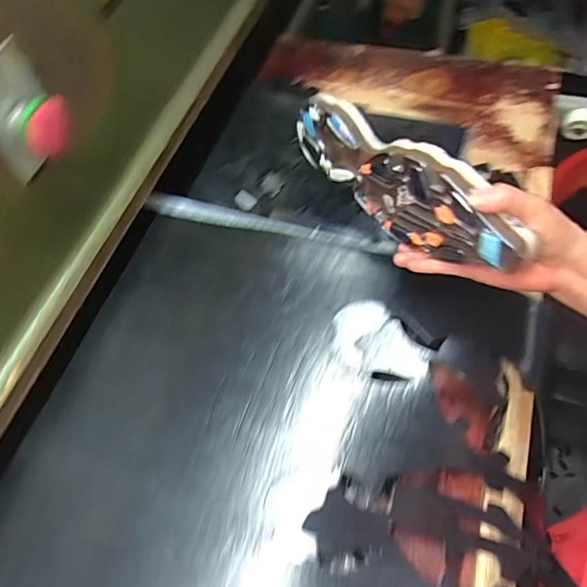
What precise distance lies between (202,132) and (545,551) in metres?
0.711

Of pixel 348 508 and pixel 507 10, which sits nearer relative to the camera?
pixel 348 508

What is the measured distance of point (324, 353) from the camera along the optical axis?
1.584 feet

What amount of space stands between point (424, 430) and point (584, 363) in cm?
67.8

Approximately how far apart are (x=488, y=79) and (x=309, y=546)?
68.7 cm

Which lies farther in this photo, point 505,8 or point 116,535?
point 505,8

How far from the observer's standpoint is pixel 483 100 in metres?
0.718

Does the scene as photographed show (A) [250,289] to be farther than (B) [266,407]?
Yes

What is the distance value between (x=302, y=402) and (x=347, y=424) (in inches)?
1.80

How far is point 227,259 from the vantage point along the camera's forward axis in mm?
553

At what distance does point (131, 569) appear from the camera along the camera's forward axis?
0.399 meters

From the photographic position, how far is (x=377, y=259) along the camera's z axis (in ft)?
1.757

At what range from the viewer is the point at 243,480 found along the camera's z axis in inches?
17.06

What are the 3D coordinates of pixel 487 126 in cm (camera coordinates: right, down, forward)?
(27.2, -23.4, 69.4)

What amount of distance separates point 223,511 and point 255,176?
16.66 inches

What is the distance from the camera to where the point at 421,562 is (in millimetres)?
431

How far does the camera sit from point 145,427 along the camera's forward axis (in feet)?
1.474

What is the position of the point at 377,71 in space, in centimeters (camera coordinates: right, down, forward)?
(13.2, -34.6, 77.2)

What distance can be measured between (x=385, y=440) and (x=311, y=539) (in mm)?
105

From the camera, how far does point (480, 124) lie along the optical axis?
0.695 metres

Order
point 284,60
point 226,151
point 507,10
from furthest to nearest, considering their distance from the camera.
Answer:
1. point 507,10
2. point 284,60
3. point 226,151

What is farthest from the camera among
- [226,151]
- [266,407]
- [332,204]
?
[226,151]

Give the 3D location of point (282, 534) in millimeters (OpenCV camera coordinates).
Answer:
(-9, 199, 407)
